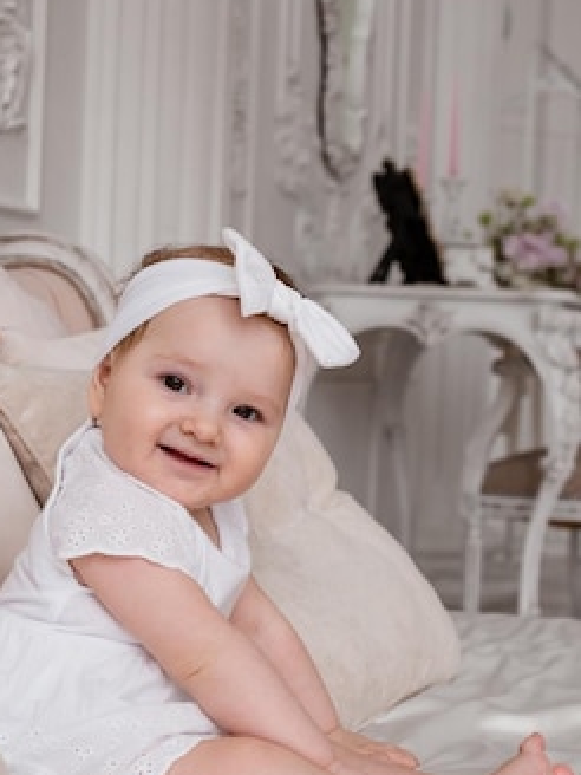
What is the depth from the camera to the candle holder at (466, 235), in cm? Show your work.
Edges: (444, 176), (474, 287)
Physical size parallel to the image plane ≈ 28.3 cm
Size in pixels = √((474 − 444)² + (287 − 176)²) = 115 px
Focal length ≈ 1740 px
Distance from the camera = focal length × physical size ÷ size in pixels = 1740 × 28.3 ÷ 115 = 428.2 cm
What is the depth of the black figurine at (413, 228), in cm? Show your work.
Edges: (407, 167), (405, 284)
Physical size parallel to the image plane ≈ 28.3 cm
Size in pixels = √((407 − 405)² + (284 − 167)²) = 117 px
Distance from the camera = focal length × physical size ÷ size in pixels = 1740 × 28.3 ÷ 117 = 420.9 cm
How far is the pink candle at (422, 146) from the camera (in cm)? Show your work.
Edges: (424, 93), (421, 188)
Physical size parallel to the image plane ≈ 24.6 cm
Size in pixels = √((424 − 421)² + (188 − 93)²) = 95 px
Distance from the camera = focal length × physical size ÷ size in pixels = 1740 × 24.6 ÷ 95 = 450.6 cm
